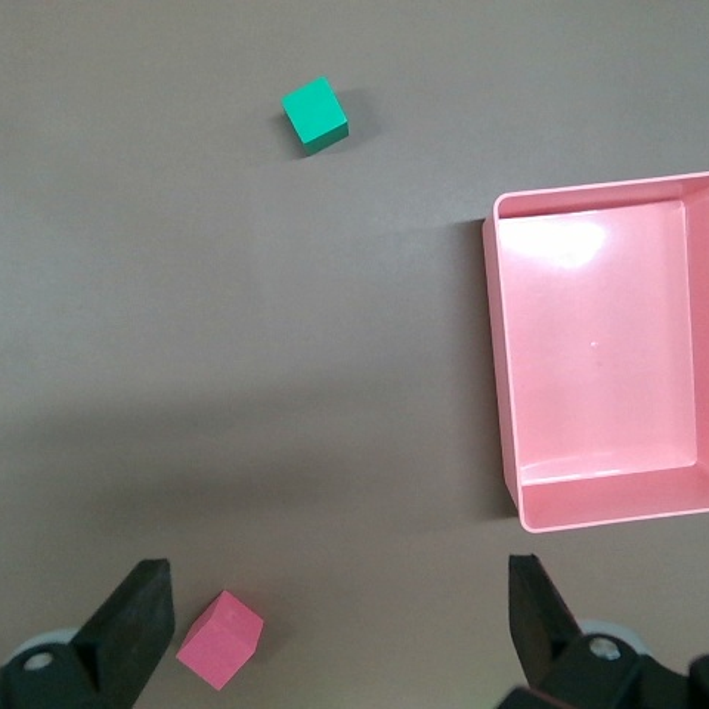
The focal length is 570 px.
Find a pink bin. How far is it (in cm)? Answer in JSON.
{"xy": [622, 284], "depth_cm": 62.1}
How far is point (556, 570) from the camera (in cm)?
65.7
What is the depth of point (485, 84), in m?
0.594
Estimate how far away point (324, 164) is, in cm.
60.2
